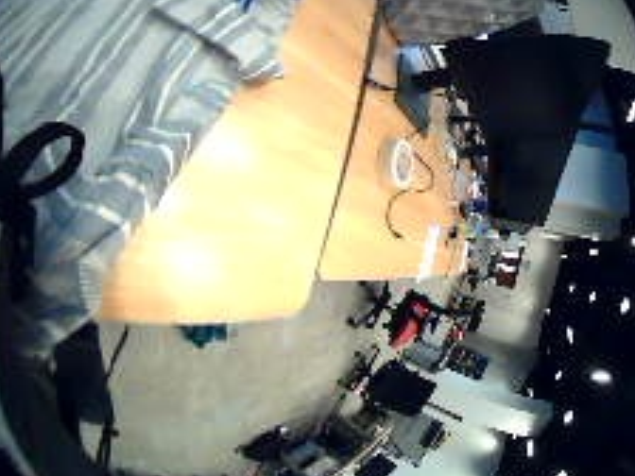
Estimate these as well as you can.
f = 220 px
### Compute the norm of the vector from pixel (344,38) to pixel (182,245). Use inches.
13.7

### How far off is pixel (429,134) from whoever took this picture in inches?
25.0

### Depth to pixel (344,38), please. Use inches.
9.4

